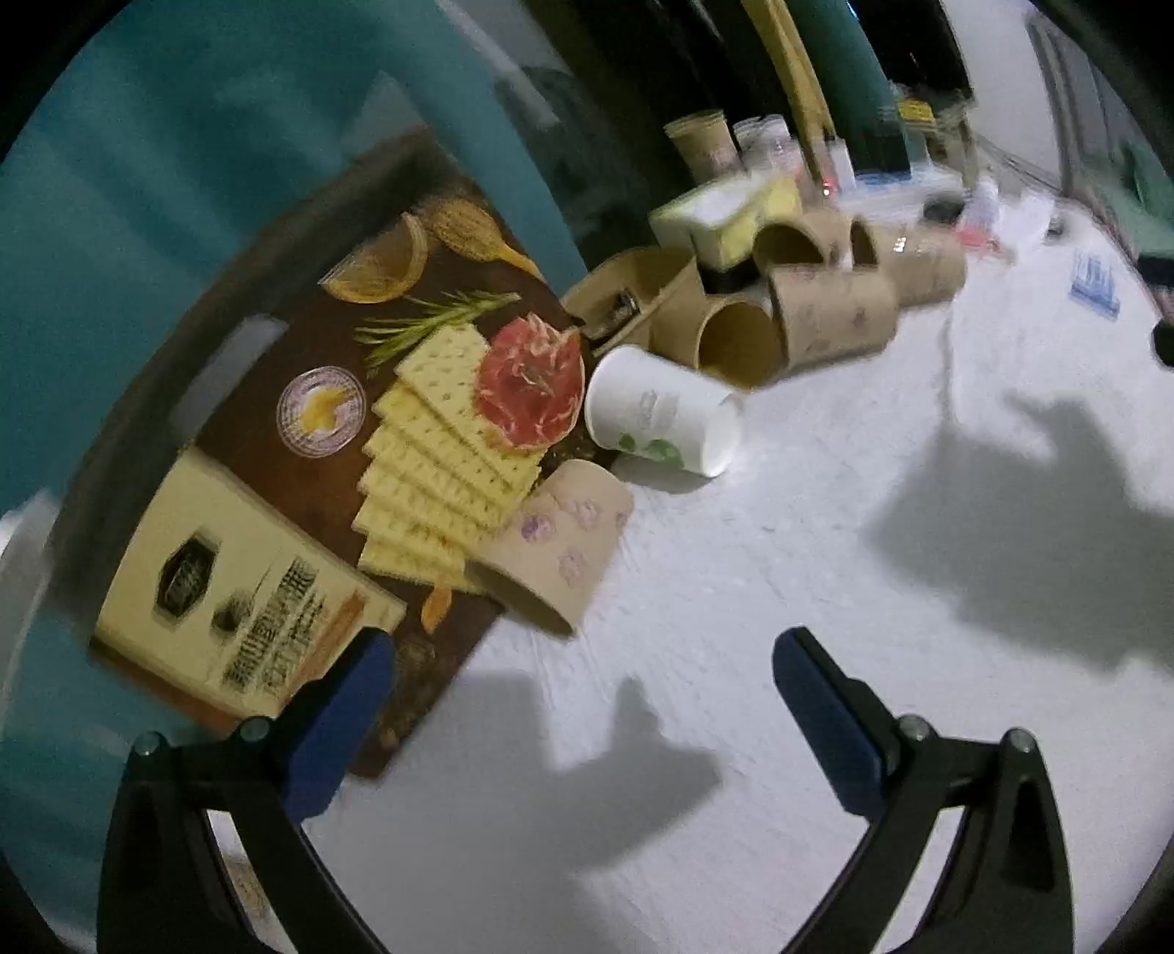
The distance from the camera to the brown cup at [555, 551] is 9.3 inches.
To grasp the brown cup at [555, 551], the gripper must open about 2.5 inches.
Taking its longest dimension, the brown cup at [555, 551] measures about 4.2 inches.
